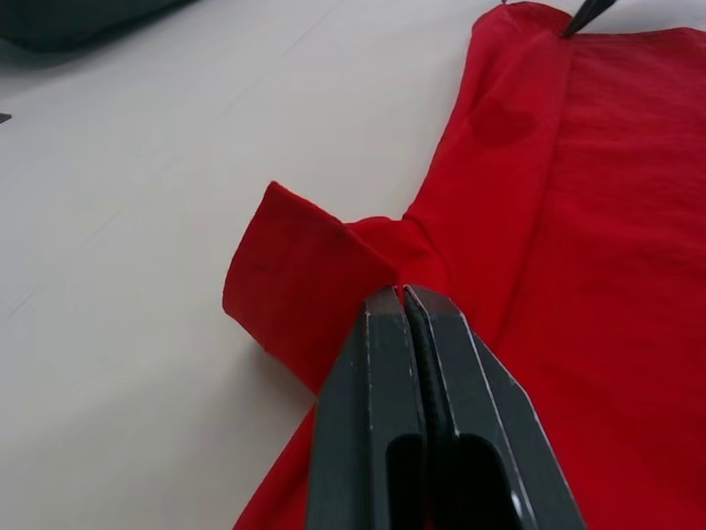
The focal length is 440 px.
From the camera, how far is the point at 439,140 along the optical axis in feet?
0.745

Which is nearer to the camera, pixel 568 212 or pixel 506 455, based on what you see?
pixel 506 455

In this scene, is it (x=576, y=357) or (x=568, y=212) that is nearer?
(x=576, y=357)

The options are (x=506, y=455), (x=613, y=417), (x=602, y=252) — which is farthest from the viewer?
(x=602, y=252)

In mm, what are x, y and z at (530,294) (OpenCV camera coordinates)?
(56, 10, 137)

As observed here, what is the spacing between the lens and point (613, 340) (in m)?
0.122

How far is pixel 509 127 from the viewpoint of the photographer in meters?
0.206

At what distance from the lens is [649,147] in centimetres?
19.4

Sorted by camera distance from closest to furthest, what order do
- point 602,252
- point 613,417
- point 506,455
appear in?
point 506,455 → point 613,417 → point 602,252

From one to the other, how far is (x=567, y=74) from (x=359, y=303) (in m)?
0.227

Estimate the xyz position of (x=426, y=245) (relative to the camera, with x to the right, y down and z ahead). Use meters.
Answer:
(0.025, -0.006, 0.147)

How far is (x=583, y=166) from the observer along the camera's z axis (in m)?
0.189

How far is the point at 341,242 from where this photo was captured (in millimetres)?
101

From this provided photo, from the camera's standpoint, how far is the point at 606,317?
128 millimetres

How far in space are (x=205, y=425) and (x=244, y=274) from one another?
47 mm

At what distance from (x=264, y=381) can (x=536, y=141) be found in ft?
0.523

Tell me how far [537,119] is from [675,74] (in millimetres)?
98

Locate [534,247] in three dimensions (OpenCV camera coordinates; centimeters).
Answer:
(6.3, -0.6, 15.2)

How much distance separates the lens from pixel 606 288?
0.136 metres

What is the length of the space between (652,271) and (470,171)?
0.251 feet

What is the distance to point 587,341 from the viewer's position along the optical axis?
0.122m

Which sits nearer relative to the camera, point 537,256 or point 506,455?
point 506,455

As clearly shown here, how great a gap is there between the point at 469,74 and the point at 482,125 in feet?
0.231
